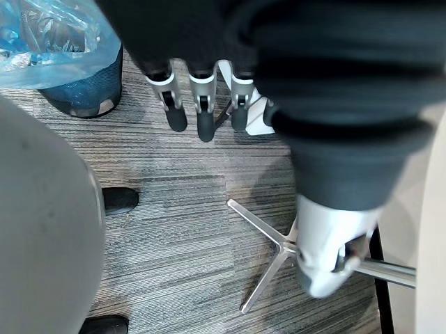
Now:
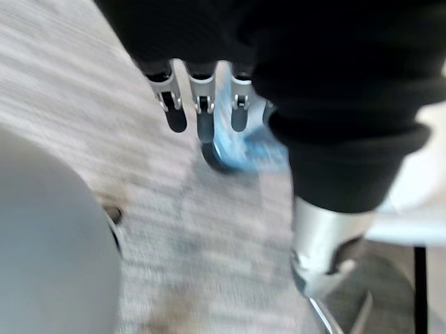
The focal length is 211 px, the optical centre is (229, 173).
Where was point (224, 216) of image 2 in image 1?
[120, 177]
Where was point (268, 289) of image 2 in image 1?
[202, 236]
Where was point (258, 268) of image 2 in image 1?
[183, 219]
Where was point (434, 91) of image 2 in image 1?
on the gripper
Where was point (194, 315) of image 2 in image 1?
[114, 291]
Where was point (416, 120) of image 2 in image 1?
on the gripper
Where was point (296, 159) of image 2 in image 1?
on the gripper
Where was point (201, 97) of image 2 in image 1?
on the gripper
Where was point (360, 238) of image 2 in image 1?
on the gripper
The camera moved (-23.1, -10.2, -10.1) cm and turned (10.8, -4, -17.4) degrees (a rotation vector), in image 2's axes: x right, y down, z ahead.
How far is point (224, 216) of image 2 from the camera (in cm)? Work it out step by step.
Same point in image 1: (120, 177)
Lens distortion: small
With the camera's turn undone = (120, 177) rotated by (-10.8, 4, 17.4) degrees = (135, 186)
Parallax in x = 135 - 224 = -89 px
Pixels from centre = 135 - 229 = -94 px
Depth = (focal length * move right - pixels from centre * move ahead) / parallax = (211 * (-23.1) - (-94) * (-10.1)) / (-89) = (-4874.1 - 949.4) / (-89) = -5823.5 / (-89) = 65.4 cm
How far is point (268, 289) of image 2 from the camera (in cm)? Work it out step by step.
Same point in image 1: (202, 236)
Lens distortion: small
With the camera's turn undone = (202, 236) rotated by (-10.8, 4, 17.4) degrees = (190, 271)
Parallax in x = 190 - 268 = -78 px
Pixels from centre = 190 - 229 = -39 px
Depth = (focal length * move right - pixels from centre * move ahead) / parallax = (211 * (-23.1) - (-39) * (-10.1)) / (-78) = (-4874.1 - 393.9) / (-78) = -5268 / (-78) = 67.5 cm
